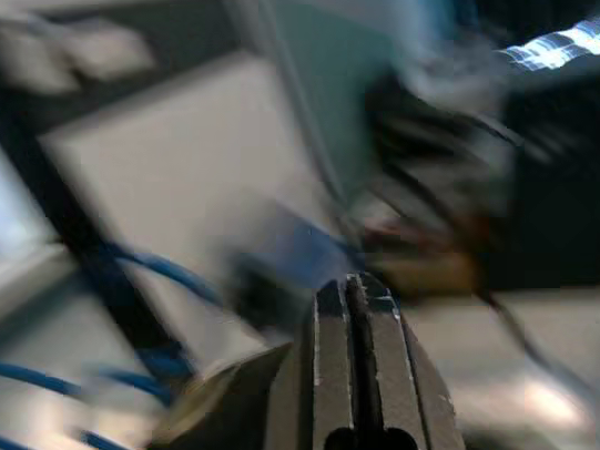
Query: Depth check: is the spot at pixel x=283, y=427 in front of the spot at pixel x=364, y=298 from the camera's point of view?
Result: yes
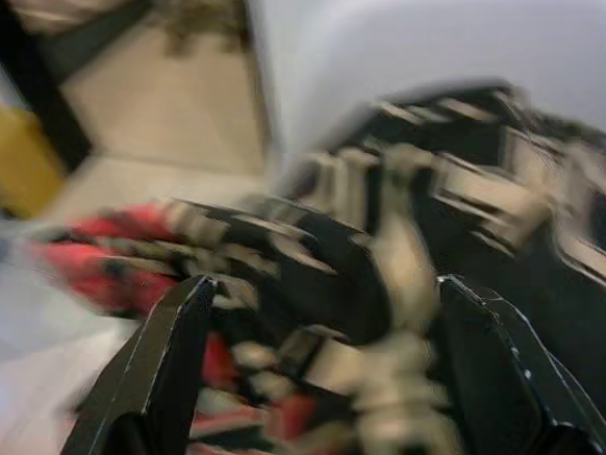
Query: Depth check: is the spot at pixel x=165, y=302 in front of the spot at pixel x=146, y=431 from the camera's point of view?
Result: no
